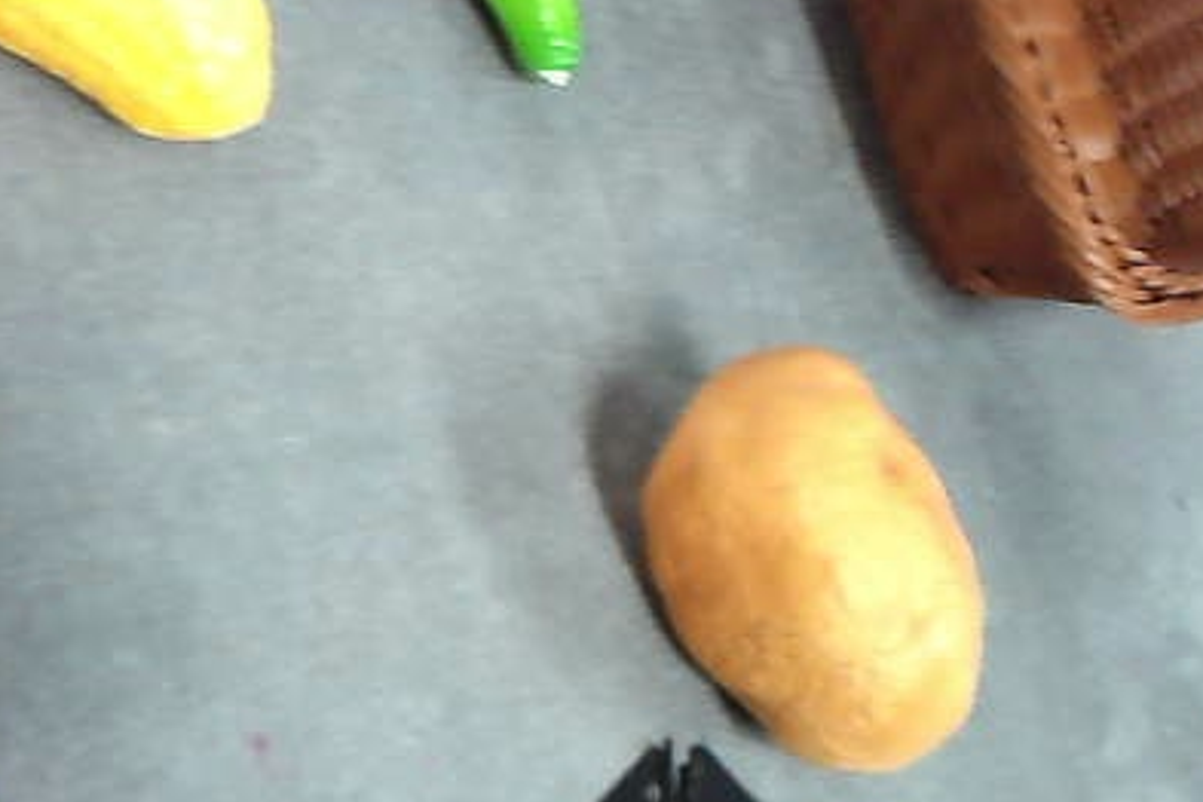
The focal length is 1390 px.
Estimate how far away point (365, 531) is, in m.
0.25
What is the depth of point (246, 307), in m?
0.25
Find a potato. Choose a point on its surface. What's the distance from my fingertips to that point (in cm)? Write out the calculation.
Where the fingertips would meet: at (674, 793), depth ~ 13.3 cm
Potato: at (812, 558), depth ~ 26.6 cm
Ahead = object depth - fingertip depth = 26.6 - 13.3 = 13.3 cm
Right of the fingertips ~ 2.7 cm
Down from the fingertips ~ -1.8 cm
Total distance = sqrt(ahead**2 + right**2 + down**2) = sqrt(13.3**2 + 2.7**2 + (-1.8)**2) = 13.7 cm
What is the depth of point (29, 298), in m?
0.22
